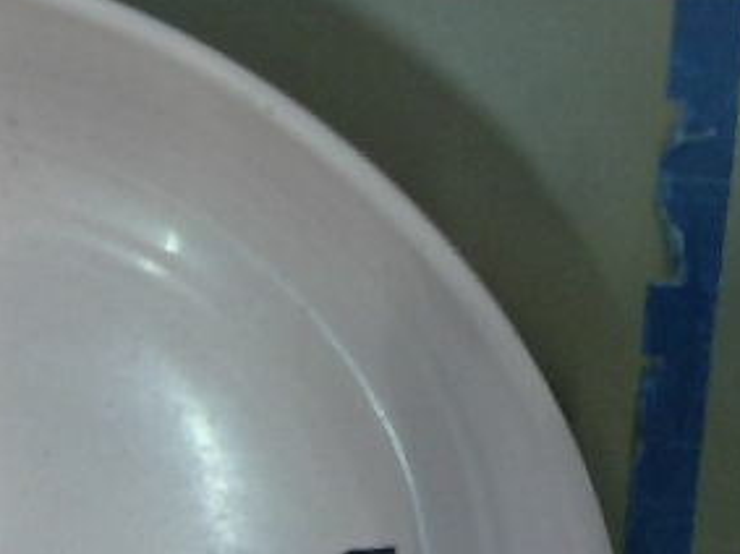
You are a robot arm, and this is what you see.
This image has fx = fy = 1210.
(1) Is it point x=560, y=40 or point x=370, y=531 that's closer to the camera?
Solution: point x=560, y=40
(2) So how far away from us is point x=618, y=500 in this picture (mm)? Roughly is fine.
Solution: 180 mm
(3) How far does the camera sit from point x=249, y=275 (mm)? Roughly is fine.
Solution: 177 mm
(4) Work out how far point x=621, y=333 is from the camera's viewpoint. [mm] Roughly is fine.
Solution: 171 mm
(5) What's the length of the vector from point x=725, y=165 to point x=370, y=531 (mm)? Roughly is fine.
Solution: 77 mm
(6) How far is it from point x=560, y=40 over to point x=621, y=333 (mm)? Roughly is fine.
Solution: 43 mm
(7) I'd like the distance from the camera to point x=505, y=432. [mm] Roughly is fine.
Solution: 176 mm
